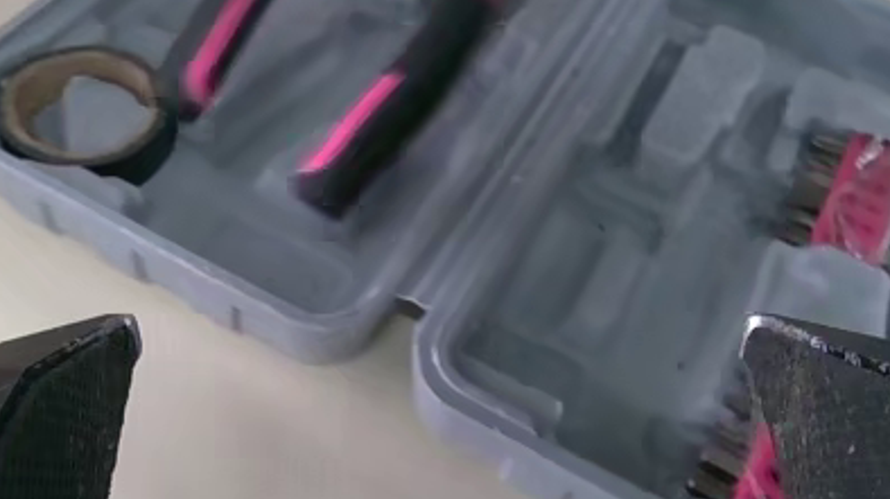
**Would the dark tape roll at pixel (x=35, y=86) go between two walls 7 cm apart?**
yes

